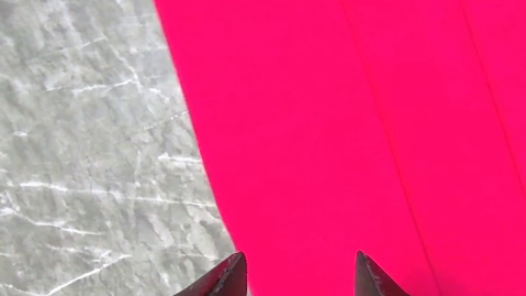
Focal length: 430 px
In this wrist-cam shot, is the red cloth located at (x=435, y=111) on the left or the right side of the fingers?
right
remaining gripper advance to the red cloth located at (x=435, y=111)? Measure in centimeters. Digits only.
11.9
